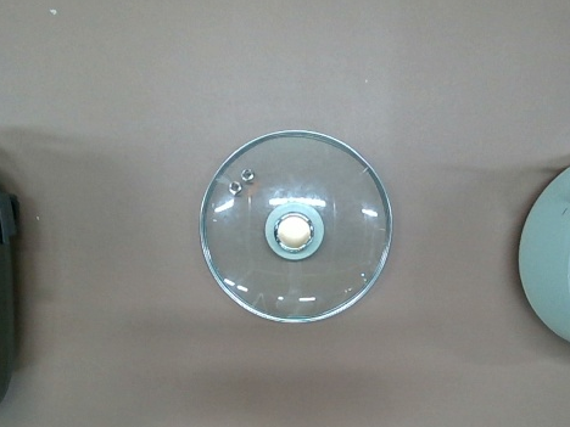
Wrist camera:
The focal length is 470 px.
[request] How wide must the gripper open to fit around the lid at 296,228? (Unit: m) Round it.
[reply] 0.24 meters
